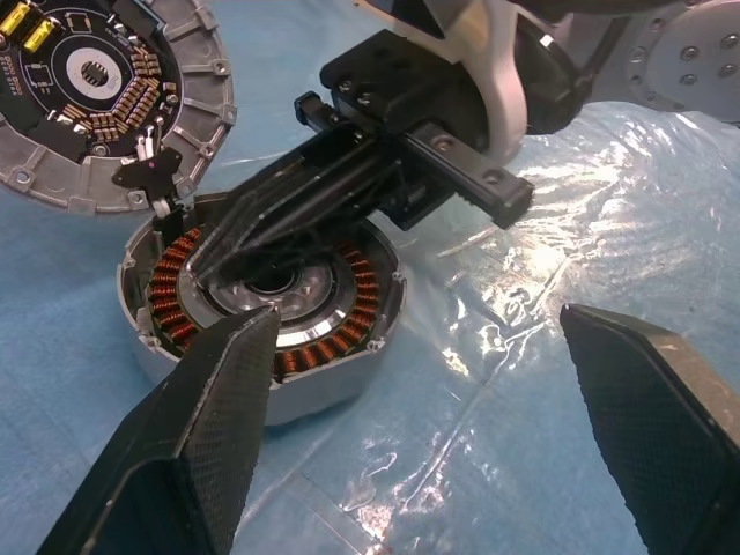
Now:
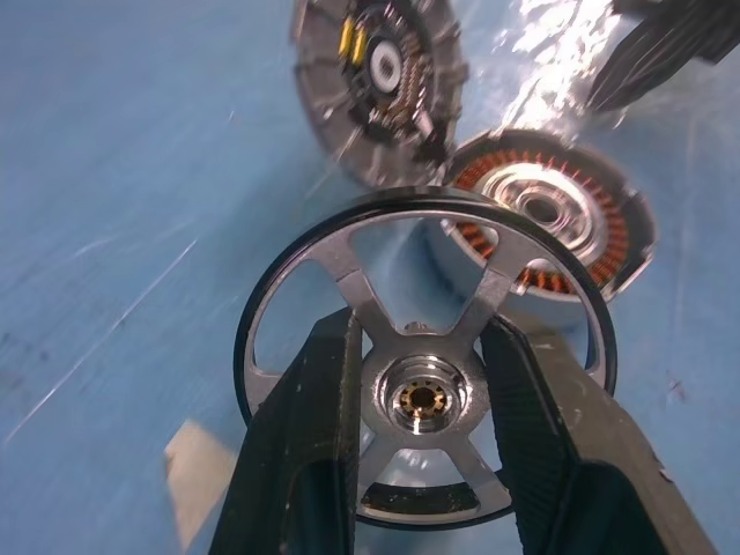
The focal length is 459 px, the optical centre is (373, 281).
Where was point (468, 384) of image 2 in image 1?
out of view
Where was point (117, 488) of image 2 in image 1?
out of view
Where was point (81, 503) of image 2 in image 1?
out of view
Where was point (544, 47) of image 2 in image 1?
hidden
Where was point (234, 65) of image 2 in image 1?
hidden
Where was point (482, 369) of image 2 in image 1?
on the gripper
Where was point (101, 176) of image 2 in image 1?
out of view
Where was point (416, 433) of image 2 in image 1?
out of view
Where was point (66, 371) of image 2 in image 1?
out of view
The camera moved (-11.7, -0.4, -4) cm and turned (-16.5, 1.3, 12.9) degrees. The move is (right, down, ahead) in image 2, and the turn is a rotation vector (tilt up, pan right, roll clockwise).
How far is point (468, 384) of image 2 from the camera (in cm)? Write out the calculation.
Same point in image 1: out of view, so can't triangulate
Estimated depth ≈ 9.7 cm
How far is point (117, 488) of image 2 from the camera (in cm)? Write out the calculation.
Same point in image 1: out of view, so can't triangulate
Estimated depth ≈ 14.5 cm
